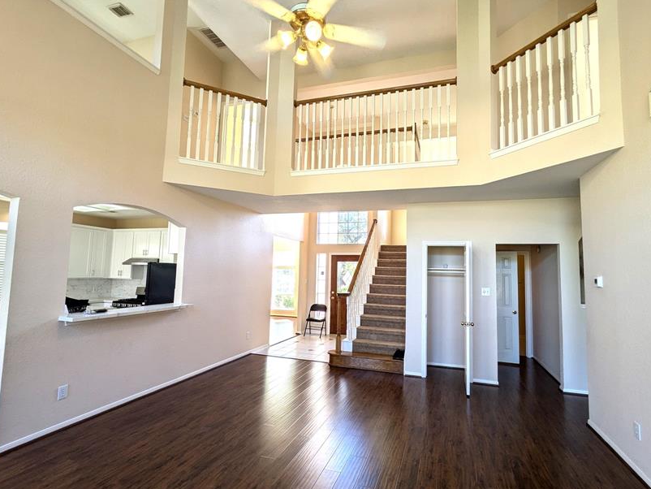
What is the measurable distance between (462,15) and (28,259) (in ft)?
17.8

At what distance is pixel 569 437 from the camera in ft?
9.80

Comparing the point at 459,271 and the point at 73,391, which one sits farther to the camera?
the point at 459,271

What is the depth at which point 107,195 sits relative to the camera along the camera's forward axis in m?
3.57

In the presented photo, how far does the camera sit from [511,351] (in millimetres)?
5531

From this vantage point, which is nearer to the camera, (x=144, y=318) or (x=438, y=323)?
(x=144, y=318)

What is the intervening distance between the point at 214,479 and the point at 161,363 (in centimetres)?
226

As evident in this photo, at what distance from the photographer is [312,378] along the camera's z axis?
189 inches

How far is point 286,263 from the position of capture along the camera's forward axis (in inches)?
403

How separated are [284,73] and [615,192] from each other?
439 cm

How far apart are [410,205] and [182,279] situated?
349 centimetres

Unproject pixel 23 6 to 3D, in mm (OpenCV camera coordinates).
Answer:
(-2470, -1962, 2869)

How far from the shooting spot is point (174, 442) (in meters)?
2.98

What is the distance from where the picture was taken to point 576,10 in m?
4.37

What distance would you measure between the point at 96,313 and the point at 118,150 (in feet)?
5.65

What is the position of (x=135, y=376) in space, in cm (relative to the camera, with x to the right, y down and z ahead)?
(-218, 152, 394)

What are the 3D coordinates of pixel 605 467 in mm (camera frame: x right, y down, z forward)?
(2232, 1773, 2498)

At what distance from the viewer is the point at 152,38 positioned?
568cm

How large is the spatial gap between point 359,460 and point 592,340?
2.56m

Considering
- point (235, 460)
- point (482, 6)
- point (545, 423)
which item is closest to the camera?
point (235, 460)

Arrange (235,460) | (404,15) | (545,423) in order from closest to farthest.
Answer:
(235,460)
(545,423)
(404,15)

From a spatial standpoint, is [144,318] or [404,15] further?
[404,15]

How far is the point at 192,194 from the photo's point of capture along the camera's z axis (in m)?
4.71
